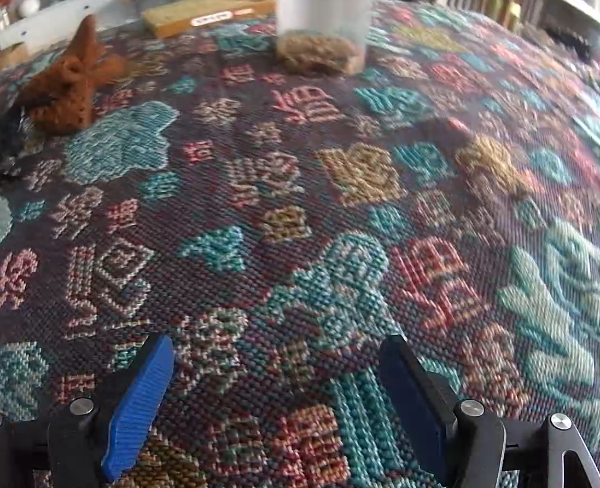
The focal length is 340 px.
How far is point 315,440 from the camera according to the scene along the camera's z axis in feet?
0.350

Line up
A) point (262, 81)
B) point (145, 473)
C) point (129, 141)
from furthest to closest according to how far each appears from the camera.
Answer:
point (262, 81), point (129, 141), point (145, 473)

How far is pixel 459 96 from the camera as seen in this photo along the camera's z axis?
0.852ft

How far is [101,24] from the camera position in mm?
1892

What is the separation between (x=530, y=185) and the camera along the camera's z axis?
0.190 meters

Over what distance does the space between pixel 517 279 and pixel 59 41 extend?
3114mm

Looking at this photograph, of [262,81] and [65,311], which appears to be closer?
[65,311]

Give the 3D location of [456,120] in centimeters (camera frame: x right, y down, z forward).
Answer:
(12.2, -9.4, 22.8)

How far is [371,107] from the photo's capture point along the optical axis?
231 millimetres

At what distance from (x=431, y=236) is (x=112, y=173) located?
0.190m

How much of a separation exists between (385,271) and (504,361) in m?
0.071

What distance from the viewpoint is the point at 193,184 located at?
180mm

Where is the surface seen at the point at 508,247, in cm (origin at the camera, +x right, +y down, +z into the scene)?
(11.3, 0.2, 15.8)

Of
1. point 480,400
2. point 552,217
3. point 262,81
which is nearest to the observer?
point 480,400

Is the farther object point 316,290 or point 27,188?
point 27,188

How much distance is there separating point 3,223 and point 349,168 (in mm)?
229

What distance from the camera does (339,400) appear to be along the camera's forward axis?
116 millimetres

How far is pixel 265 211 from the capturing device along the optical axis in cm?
16.9

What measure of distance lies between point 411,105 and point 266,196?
14.6cm

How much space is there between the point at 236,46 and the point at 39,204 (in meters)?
0.247

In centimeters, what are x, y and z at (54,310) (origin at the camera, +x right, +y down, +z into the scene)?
(-11.8, 3.2, 13.0)

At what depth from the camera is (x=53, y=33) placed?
5.779ft

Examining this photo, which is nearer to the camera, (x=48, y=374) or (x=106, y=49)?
(x=48, y=374)
